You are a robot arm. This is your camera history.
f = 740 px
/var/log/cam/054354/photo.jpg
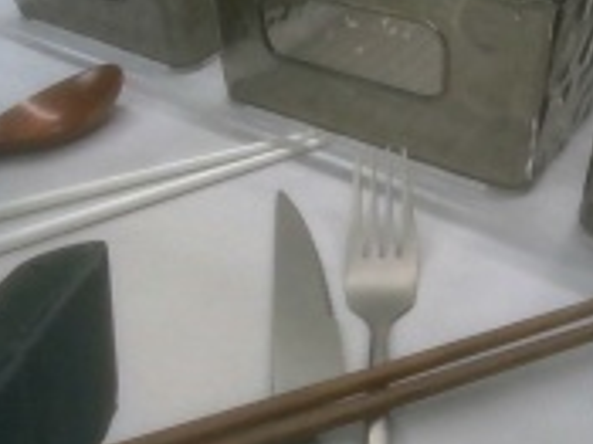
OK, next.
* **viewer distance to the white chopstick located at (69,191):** 30.0 centimetres
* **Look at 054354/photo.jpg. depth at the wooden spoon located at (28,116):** 32.5 centimetres
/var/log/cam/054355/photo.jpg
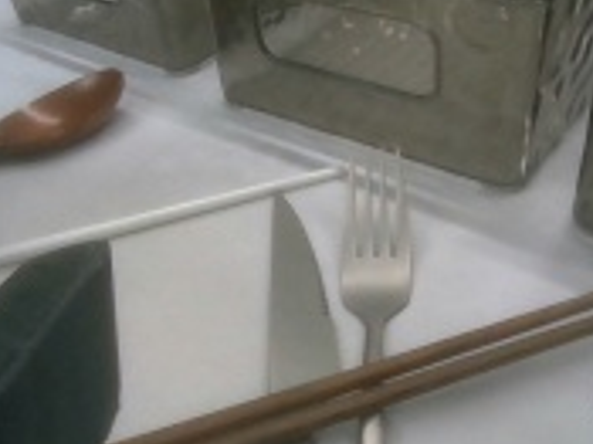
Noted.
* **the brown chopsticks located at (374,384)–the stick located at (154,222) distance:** 12.2 centimetres
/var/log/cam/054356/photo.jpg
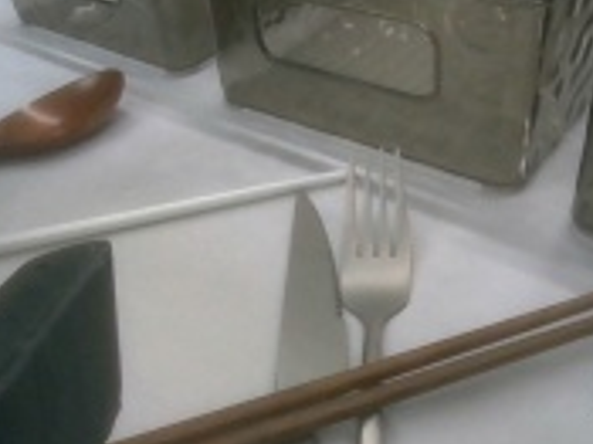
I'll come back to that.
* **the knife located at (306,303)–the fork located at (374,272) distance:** 2.6 centimetres
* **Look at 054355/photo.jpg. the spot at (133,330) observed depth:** 24.5 centimetres
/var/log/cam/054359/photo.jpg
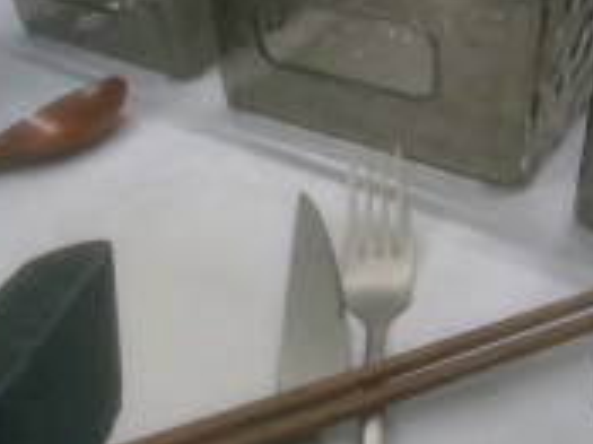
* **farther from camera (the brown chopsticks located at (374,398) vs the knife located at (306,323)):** the knife
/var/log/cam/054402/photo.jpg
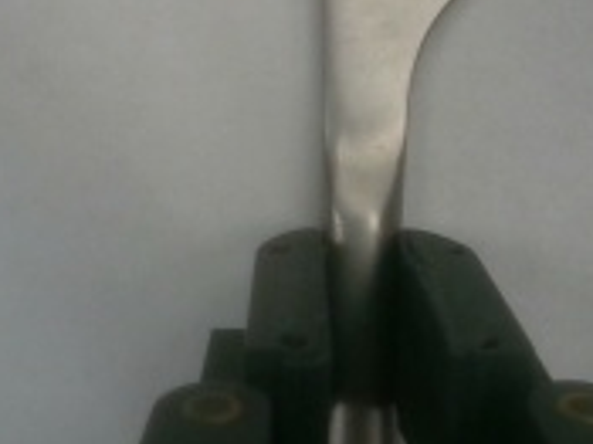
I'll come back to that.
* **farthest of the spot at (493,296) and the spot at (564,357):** the spot at (564,357)
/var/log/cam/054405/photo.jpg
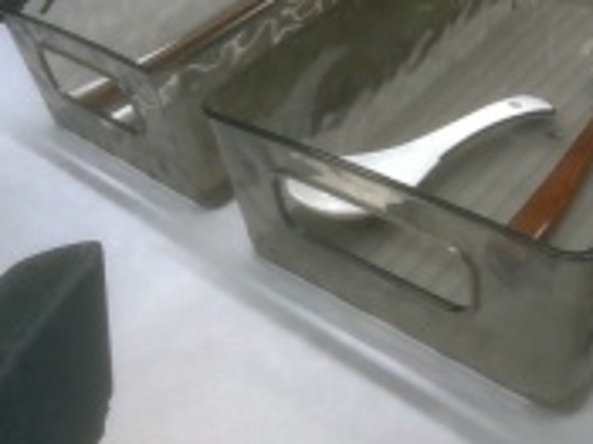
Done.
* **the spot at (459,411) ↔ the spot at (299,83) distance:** 14.7 centimetres
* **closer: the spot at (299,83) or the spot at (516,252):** the spot at (516,252)
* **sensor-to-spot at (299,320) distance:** 28.9 centimetres
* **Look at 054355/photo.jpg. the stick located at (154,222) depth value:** 28.7 centimetres
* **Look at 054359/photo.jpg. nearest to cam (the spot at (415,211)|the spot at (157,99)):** the spot at (415,211)
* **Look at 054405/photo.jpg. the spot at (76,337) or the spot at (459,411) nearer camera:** the spot at (76,337)
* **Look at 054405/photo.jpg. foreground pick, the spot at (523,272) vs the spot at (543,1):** the spot at (523,272)
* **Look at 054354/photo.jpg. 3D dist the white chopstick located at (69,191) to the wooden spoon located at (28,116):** 4.9 centimetres
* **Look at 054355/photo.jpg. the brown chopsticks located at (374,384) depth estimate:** 20.4 centimetres
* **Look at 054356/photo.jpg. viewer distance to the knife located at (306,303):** 24.2 centimetres
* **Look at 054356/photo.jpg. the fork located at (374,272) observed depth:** 25.1 centimetres
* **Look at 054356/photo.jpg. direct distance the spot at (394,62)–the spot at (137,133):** 12.3 centimetres
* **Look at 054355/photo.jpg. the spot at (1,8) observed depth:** 46.6 centimetres
